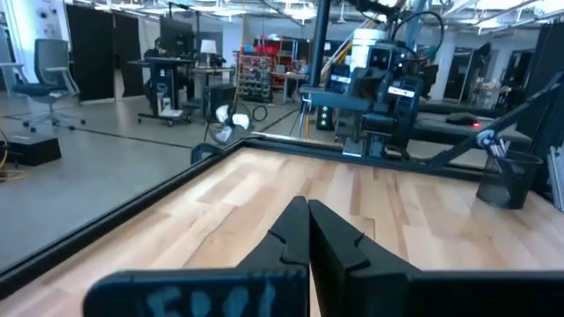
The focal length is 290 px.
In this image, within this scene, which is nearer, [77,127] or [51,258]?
[51,258]

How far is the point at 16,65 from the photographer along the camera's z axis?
3.014 meters

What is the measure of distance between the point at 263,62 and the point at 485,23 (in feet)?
8.654

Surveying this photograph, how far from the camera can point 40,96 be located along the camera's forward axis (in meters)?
2.893

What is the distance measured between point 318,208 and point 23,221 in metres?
2.092

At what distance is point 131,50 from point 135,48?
6.0cm

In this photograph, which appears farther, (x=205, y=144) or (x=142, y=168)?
(x=142, y=168)

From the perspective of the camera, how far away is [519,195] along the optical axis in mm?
451

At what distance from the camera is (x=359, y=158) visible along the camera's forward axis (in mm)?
592

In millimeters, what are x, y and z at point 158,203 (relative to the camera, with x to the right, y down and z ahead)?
(-182, 62, 409)

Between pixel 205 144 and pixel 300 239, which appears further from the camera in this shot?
pixel 205 144

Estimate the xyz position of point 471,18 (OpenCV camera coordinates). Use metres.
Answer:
(2.145, -1.639, 3.231)

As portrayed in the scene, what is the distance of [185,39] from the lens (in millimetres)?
3621

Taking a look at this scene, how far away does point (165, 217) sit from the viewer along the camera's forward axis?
382 millimetres

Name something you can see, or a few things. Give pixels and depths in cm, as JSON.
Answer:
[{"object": "cup", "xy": [511, 179], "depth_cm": 45.0}]

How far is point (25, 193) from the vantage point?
5.976 feet

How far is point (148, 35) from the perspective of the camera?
3.952m

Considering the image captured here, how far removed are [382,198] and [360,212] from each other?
0.065 metres
